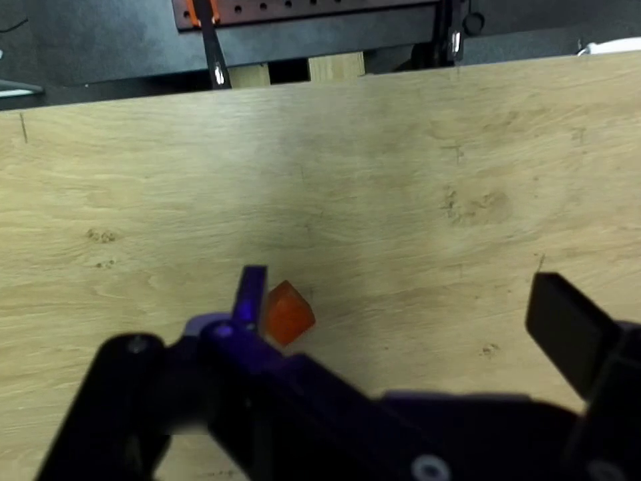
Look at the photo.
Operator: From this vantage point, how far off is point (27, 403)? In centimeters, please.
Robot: 45.8 centimeters from the camera.
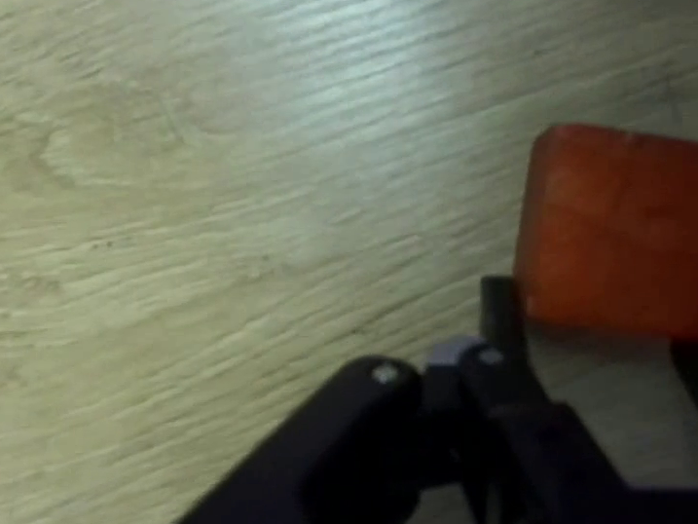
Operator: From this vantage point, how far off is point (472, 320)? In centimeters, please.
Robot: 17.8 centimeters from the camera.
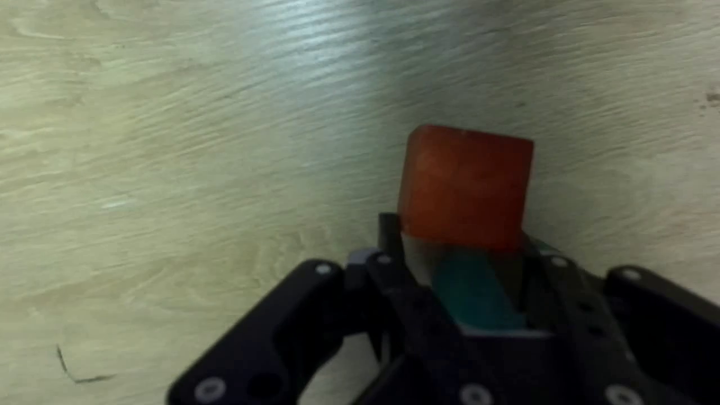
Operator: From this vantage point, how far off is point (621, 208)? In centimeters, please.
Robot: 24.5 centimeters from the camera.
